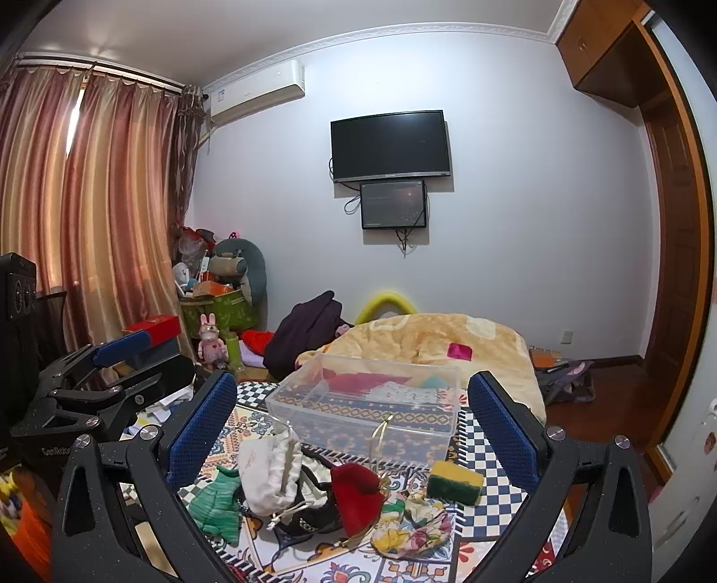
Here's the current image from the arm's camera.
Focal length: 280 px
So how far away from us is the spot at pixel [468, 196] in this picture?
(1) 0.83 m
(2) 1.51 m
2
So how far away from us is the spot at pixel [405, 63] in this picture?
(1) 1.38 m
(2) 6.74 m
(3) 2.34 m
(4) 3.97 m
1
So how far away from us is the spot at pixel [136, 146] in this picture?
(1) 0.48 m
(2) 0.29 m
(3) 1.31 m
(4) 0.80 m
3
